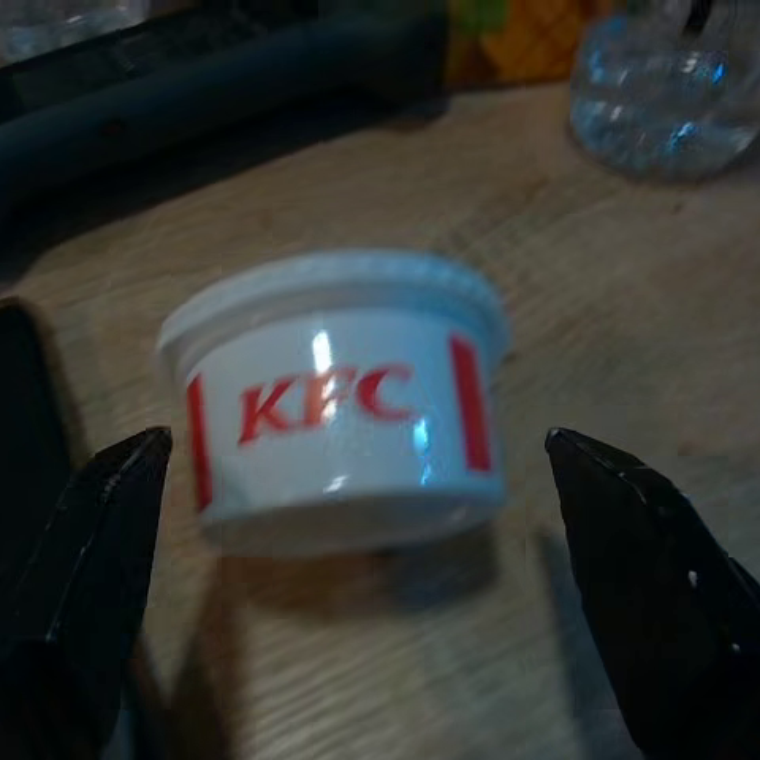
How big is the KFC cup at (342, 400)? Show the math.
Actual size ~ 5.3 cm
Edge pixels: (189, 416), (491, 386)
Apparent size = sqrt((491 - 189)**2 + (416 - 386)**2) = 303 px
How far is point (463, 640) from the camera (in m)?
0.128
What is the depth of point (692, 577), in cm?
7.0
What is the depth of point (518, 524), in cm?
14.2
